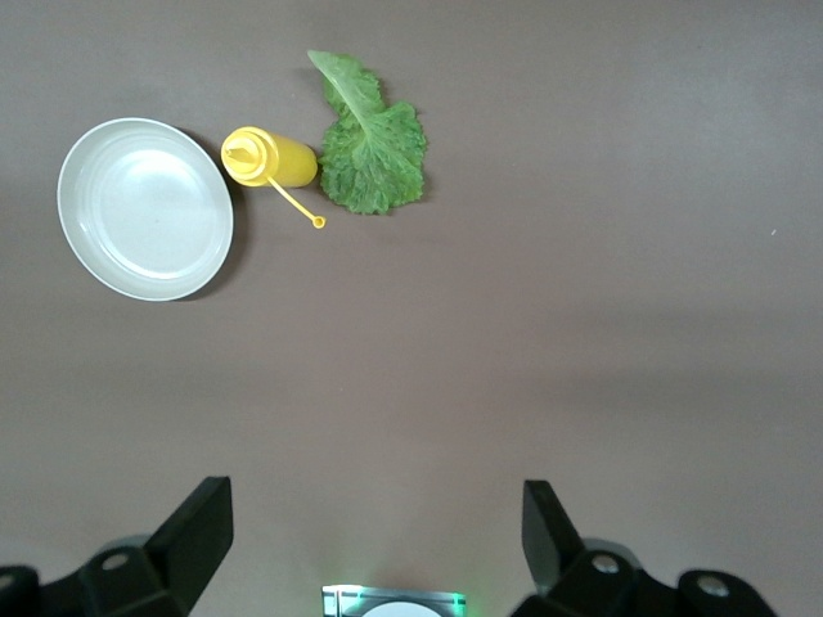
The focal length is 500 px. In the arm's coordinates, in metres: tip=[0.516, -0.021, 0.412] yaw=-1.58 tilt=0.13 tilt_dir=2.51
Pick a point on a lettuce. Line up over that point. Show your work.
Lettuce: at (374, 140)
Where the gripper would land: (428, 283)
Offset right in the image ≈ -0.052 m
Offset up in the image ≈ 0.155 m
Image right, in the arm's axes = (cos(yaw), sin(yaw)) = (cos(-1.58), sin(-1.58)) = (-0.009, -1.000)
Image up, in the arm's axes = (-sin(yaw), cos(yaw)) = (1.000, -0.009)
Move = offset right * image right + offset up * image up = -0.052 * (-0.009, -1.000) + 0.155 * (1.000, -0.009) = (0.155, 0.051) m
New position = tip + move = (0.516, -0.021) + (0.155, 0.051) = (0.671, 0.030) m
Distance to move = sqrt(0.155^2 + 0.051^2) = 0.163 m
Already lined up (within 0.02 m)? 0.163 >= 0.02, so no
